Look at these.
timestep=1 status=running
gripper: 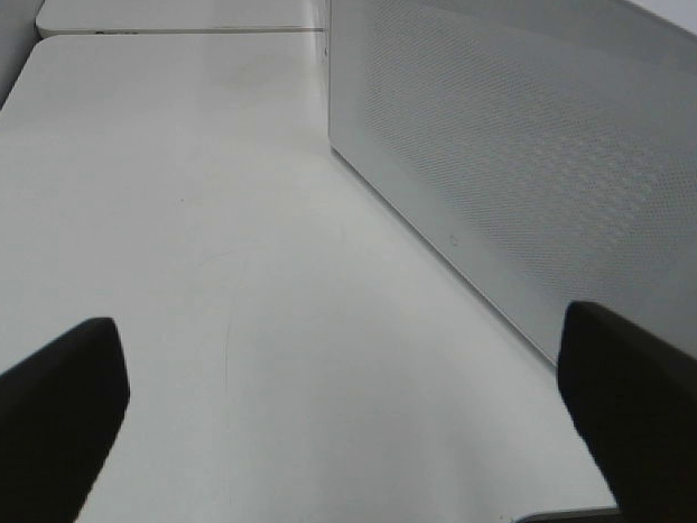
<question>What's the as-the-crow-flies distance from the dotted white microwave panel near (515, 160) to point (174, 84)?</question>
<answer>0.423 meters</answer>
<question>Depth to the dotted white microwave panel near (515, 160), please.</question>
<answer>0.335 meters</answer>
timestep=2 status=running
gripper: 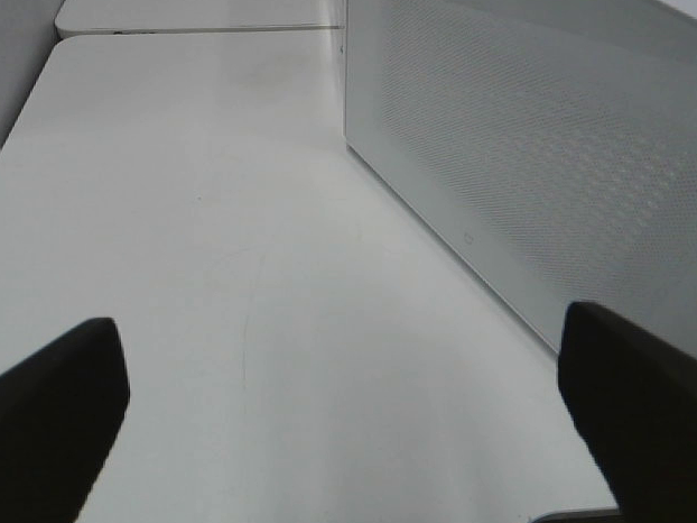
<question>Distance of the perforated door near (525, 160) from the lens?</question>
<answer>0.343 meters</answer>
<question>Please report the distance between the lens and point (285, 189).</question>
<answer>0.509 meters</answer>
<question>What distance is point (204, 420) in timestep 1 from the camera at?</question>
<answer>0.373 meters</answer>
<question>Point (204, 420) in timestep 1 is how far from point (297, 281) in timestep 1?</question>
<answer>0.128 meters</answer>
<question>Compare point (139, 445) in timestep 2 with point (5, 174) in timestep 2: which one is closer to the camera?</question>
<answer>point (139, 445) in timestep 2</answer>
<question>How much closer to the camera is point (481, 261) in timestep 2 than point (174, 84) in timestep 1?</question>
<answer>0.173 meters</answer>
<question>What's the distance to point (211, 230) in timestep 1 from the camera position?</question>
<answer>0.476 meters</answer>
